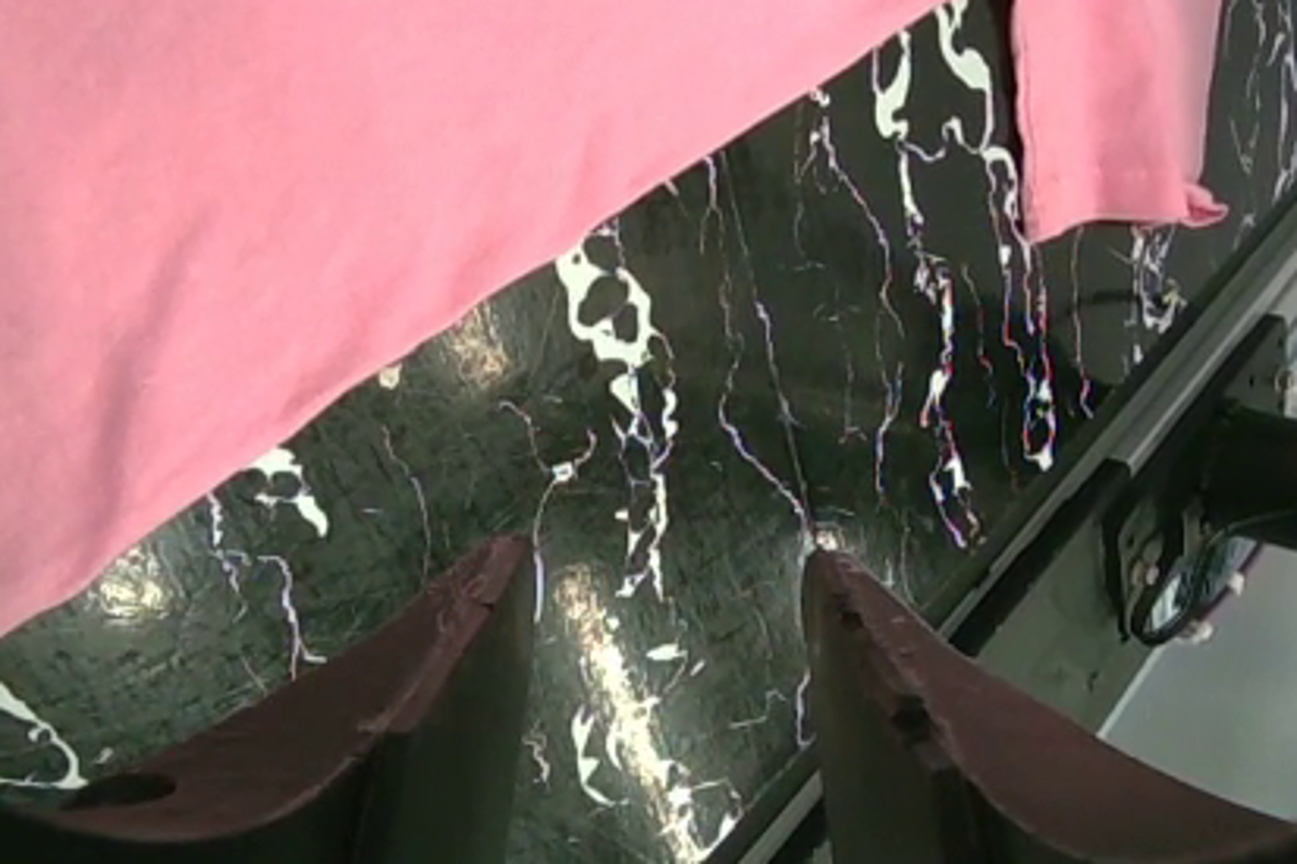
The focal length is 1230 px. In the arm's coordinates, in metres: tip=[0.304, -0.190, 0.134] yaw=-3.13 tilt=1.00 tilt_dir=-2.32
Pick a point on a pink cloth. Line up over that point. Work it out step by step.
Pink cloth: pixel (171, 20)
Spot straight below the gripper: (206, 423)
Gap right in the picture ≈ -0.003 m
Gap up in the picture ≈ 0.072 m
Picture right, in the arm's axes = (cos(yaw), sin(yaw)) = (cos(-3.13), sin(-3.13)) = (-1.000, -0.012)
Picture up, in the arm's axes = (-sin(yaw), cos(yaw)) = (0.012, -1.000)
Move = gap right * picture right + gap up * picture up = -0.003 * (-1.000, -0.012) + 0.072 * (0.012, -1.000) = (0.004, -0.072) m
New position = tip + move = (0.304, -0.190) + (0.004, -0.072) = (0.308, -0.262) m
Length of the move = sqrt(0.004^2 + (-0.072)^2) = 0.072 m
Lined up to begin with (within 0.02 m)? 0.072 >= 0.02, so no
